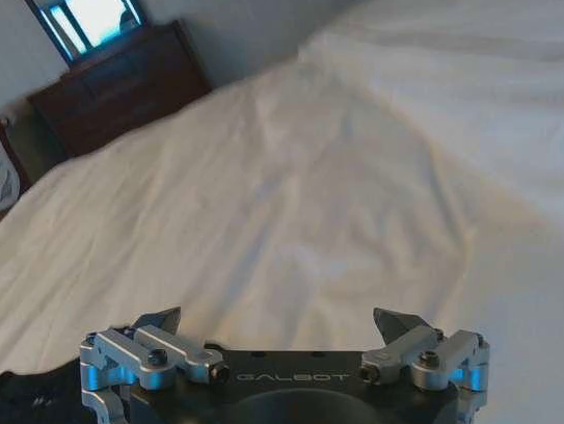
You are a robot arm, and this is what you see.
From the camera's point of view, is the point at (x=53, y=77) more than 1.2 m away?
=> yep
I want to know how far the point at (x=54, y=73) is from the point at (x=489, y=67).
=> 3.34 m
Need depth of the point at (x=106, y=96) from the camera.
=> 2.74 m
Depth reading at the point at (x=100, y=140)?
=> 2.85 m
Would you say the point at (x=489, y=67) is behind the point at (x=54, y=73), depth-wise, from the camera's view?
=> nope
